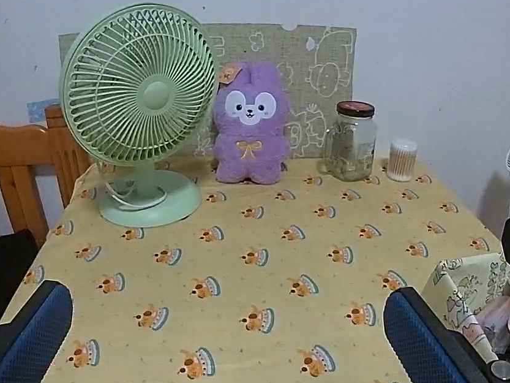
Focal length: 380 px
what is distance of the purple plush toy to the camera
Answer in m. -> That's 0.658 m.
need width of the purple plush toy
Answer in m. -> 0.125 m, roughly.
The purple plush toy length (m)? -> Approximately 0.222 m.
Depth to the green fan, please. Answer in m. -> 0.433 m, roughly.
